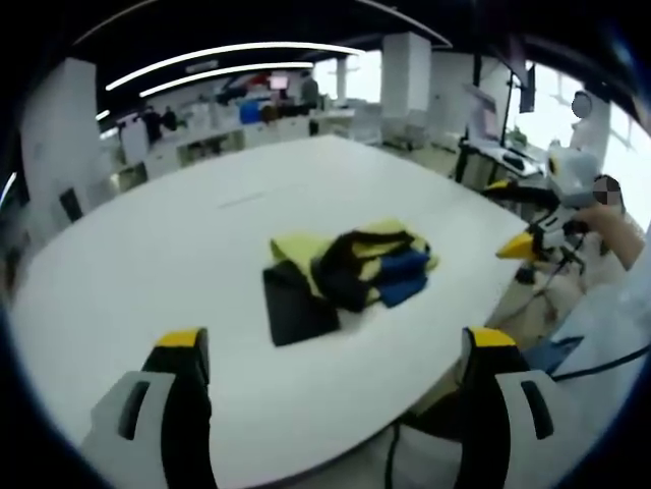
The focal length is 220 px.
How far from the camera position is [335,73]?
16.385 feet

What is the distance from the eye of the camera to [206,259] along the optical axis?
0.362 m

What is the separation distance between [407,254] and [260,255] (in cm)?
25.5

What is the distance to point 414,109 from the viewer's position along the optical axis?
10.571 ft

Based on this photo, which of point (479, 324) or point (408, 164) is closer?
point (479, 324)

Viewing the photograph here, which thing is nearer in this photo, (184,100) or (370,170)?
(370,170)

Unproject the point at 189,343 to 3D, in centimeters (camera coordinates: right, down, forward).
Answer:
(-6.5, 4.7, 7.3)

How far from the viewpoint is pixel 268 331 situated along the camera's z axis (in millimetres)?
257

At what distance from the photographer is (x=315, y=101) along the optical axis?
12.649 ft

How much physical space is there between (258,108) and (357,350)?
103.92 inches

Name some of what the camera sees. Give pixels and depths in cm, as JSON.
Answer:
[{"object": "white table", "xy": [203, 245], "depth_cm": 39.6}, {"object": "dark rectangular template", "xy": [295, 308], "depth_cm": 28.6}]

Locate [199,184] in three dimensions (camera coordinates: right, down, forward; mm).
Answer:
(-486, -198, 661)

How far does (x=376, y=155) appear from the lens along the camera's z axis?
88.6 cm

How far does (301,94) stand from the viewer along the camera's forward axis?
394.7 cm

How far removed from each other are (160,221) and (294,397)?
581 millimetres

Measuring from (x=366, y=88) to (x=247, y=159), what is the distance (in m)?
5.387

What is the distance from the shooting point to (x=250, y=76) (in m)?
4.388

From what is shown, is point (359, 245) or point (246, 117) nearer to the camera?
point (359, 245)
